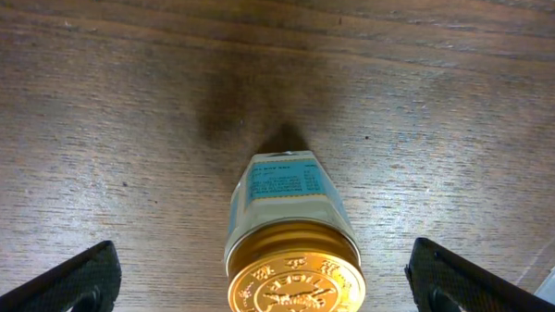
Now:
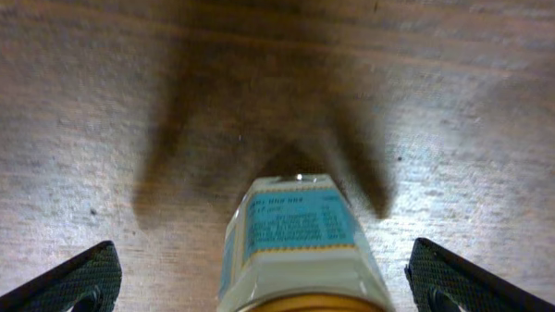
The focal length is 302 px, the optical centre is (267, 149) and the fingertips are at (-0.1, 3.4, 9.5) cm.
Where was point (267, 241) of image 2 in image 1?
[262, 192]
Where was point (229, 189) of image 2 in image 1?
[233, 164]
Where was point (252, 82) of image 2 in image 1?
[251, 79]
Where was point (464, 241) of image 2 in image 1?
[425, 207]
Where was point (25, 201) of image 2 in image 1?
[71, 175]
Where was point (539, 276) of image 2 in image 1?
[491, 239]
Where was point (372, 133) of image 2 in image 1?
[343, 117]
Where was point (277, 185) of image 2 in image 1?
[271, 158]
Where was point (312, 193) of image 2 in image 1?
[297, 162]
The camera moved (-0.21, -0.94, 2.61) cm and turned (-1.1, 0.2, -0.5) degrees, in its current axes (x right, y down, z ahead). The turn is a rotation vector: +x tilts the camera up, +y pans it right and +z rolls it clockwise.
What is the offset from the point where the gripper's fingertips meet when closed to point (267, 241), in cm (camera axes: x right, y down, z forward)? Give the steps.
Match in image 1: (262, 192)
Lens distortion: small
With the camera's turn undone = (262, 192) rotated by (1.1, -0.2, 0.5) degrees = (261, 186)
Parallax in y = 186 - 241 = -55 px
Pixels from centre = 186 - 149 = 37 px
Depth = (focal length * move down - pixels from centre * move ahead) / parallax = (302 * (-0.94) - 37 * 2.61) / (-55) = (-283.88 - 96.57) / (-55) = -380.45 / (-55) = 6.9 cm
Right of the camera = (x - centre x) * depth / focal length = (267 - 267) * 6.9 / 302 = 0.0 cm
Down from the camera = (y - centre y) * depth / focal length = (241 - 149) * 6.9 / 302 = 2.1 cm
From the fingertips = (right, down, depth) - fingertips = (0.0, 2.1, 6.9) - (-0.1, 3.4, 9.5) = (0.1, -1.3, -2.6) cm
Between the fingers? no
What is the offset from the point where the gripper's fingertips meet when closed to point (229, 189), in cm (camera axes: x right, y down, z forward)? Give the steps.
Match in image 1: (233, 164)
Lens distortion: small
With the camera's turn undone = (233, 164) rotated by (1.1, -0.2, 0.5) degrees = (232, 158)
Parallax in y = 158 - 189 = -31 px
Pixels from centre = 158 - 149 = 9 px
Depth = (focal length * move down - pixels from centre * move ahead) / parallax = (302 * (-0.94) - 9 * 2.61) / (-31) = (-283.88 - 23.49) / (-31) = -307.37 / (-31) = 9.9 cm
Right of the camera = (x - centre x) * depth / focal length = (229 - 267) * 9.9 / 302 = -1.2 cm
Down from the camera = (y - centre y) * depth / focal length = (189 - 149) * 9.9 / 302 = 1.3 cm
From the fingertips = (right, down, depth) - fingertips = (-1.2, 1.3, 9.9) - (-0.1, 3.4, 9.5) = (-1.1, -2.1, 0.4) cm
Between the fingers? maybe
